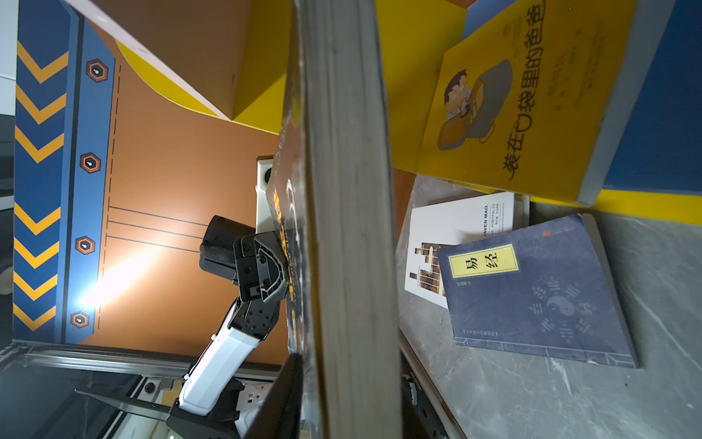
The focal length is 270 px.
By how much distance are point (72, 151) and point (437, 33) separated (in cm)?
80.9

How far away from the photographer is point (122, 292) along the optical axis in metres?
0.68

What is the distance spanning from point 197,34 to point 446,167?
247 millimetres

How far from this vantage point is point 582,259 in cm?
27.5

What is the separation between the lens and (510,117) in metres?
0.22

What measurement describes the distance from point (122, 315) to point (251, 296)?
678 mm

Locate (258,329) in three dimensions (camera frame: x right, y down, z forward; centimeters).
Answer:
(-13.2, 14.5, 37.0)

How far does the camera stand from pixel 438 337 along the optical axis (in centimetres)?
50.5

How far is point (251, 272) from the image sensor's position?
0.910 feet

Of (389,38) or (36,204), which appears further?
(36,204)

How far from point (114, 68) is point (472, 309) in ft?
2.80

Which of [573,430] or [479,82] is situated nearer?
[479,82]

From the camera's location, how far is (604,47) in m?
0.16

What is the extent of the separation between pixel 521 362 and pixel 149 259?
0.82 meters

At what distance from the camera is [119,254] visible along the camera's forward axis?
0.66 m

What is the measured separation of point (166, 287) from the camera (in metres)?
0.70

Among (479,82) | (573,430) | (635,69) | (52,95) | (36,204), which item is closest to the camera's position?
(635,69)

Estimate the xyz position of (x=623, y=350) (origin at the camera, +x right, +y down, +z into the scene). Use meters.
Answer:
(0.238, 0.108, 0.250)

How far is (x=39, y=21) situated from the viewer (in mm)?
520

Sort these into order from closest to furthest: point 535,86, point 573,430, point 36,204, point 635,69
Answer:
1. point 635,69
2. point 535,86
3. point 573,430
4. point 36,204

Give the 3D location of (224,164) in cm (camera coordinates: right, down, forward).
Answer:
(-32.7, -13.3, 66.3)

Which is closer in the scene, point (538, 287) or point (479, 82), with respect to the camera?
point (479, 82)

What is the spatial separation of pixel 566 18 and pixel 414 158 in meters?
0.19
